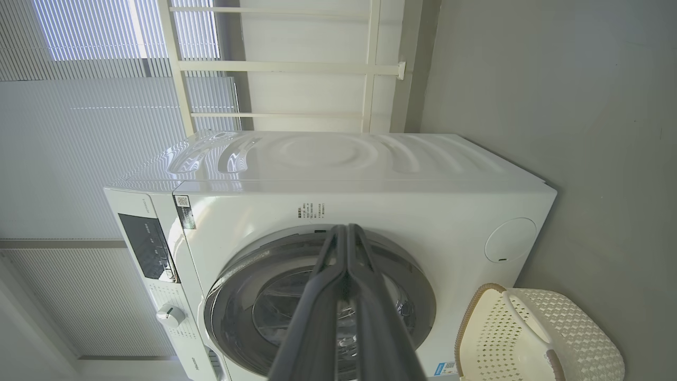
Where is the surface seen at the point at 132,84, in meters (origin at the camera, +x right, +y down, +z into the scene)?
(-0.833, -0.420, 1.051)

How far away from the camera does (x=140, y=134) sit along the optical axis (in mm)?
1126

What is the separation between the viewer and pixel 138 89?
1.058m

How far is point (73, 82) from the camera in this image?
1.032 meters

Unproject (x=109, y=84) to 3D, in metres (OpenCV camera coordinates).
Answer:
(-0.924, -0.420, 1.041)

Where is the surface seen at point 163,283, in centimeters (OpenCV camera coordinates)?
(-30.2, 16.6, 45.1)

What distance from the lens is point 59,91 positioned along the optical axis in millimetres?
1037

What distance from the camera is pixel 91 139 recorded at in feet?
3.638

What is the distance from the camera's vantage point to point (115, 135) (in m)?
1.113

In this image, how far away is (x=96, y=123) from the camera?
3.569 feet

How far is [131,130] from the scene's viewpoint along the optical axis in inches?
43.99

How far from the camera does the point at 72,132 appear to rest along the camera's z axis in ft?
3.588
